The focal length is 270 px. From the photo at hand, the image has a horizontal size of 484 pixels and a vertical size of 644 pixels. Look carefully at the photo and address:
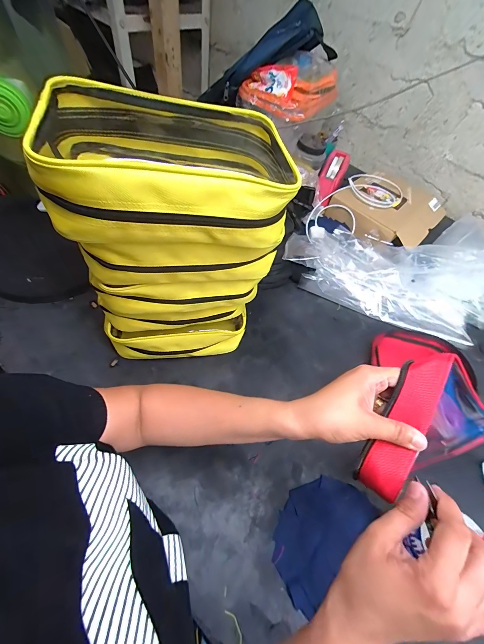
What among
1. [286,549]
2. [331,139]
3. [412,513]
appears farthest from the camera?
[331,139]

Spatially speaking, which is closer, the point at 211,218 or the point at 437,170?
the point at 211,218

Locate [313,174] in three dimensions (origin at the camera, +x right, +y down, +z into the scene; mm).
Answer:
(209, -434, 791)

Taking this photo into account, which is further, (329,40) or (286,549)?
(329,40)

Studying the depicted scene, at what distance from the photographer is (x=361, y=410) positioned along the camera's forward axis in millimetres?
243

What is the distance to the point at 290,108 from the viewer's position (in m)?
0.710

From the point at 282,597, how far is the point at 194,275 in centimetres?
43.9

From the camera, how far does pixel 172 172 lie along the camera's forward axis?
22.6cm

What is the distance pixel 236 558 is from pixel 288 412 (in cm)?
27.5

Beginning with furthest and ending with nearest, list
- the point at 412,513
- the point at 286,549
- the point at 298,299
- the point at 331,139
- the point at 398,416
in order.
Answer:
the point at 331,139, the point at 298,299, the point at 286,549, the point at 398,416, the point at 412,513

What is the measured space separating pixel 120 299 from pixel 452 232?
931 millimetres

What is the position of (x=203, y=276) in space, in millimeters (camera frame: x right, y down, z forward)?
(-51, -59, 351)

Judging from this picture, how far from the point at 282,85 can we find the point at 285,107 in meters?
0.062

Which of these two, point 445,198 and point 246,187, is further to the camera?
point 445,198

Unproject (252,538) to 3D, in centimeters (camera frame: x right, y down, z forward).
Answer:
(1.5, 31.5, 39.1)

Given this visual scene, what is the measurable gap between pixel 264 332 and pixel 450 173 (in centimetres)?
86.5

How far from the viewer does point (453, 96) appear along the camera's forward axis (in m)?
0.786

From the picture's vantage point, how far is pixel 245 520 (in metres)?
0.402

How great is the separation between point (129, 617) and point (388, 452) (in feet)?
0.792

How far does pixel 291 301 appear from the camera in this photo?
0.647m

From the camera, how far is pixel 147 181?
0.735 ft

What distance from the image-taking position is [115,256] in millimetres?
294

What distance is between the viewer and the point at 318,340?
1.952ft
